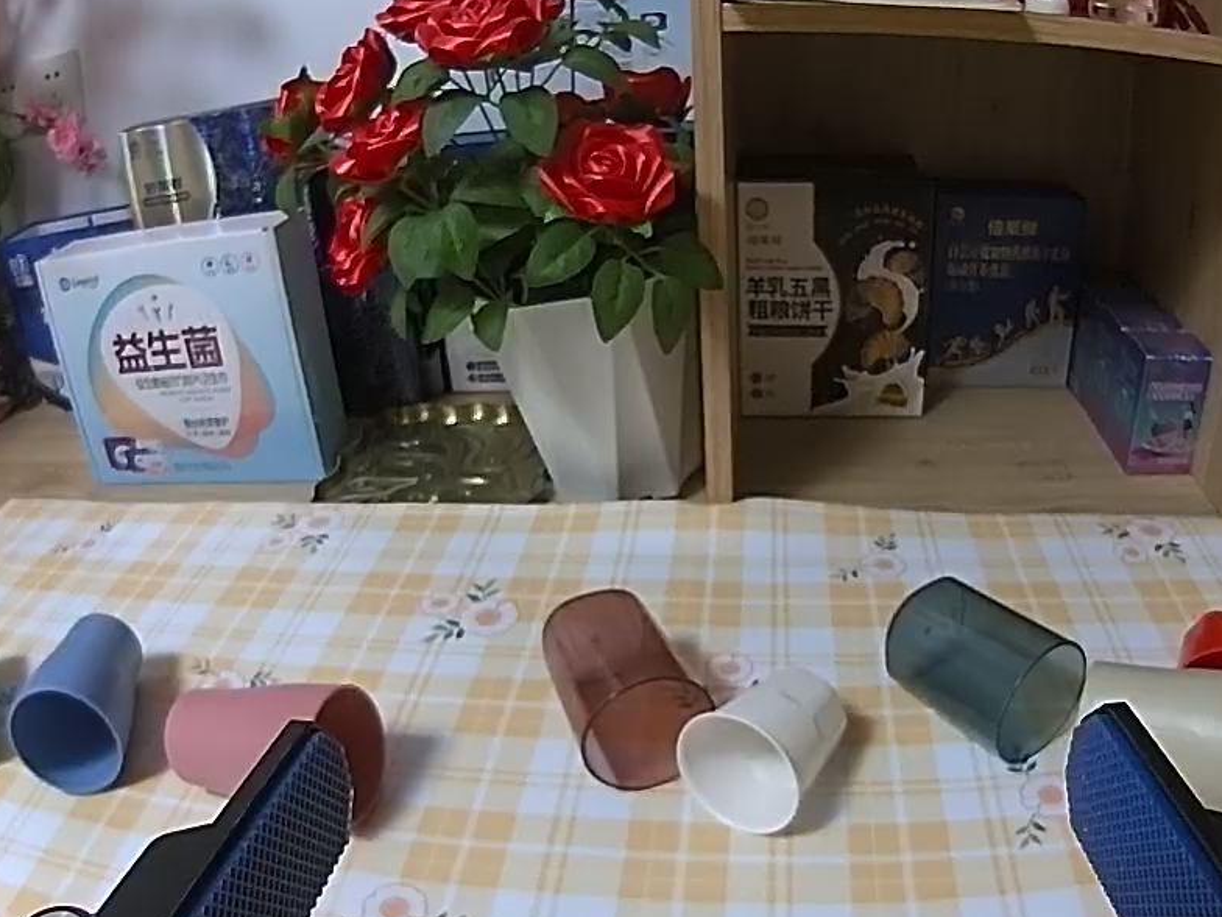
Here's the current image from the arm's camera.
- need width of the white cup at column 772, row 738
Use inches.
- Roughly 2.2 in
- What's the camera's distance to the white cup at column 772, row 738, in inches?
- Roughly 16.3 in
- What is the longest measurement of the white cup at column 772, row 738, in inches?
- Roughly 3.2 in
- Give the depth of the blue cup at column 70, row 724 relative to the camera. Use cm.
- Roughly 47.1 cm
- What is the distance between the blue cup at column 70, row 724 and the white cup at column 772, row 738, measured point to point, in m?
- Roughly 0.409 m
